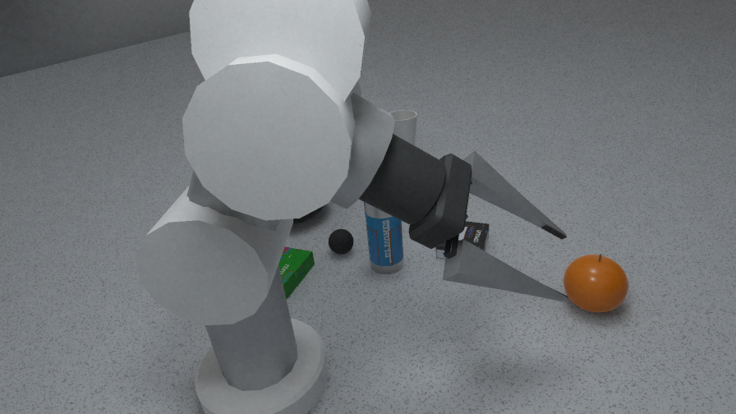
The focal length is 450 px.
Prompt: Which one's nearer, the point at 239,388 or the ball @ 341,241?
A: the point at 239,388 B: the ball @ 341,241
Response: A

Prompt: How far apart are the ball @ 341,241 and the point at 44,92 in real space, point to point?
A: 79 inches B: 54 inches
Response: A

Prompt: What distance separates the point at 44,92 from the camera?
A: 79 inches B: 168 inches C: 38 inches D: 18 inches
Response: A

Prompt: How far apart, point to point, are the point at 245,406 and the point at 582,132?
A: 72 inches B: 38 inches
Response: B

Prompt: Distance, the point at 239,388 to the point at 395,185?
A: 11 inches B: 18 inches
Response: A

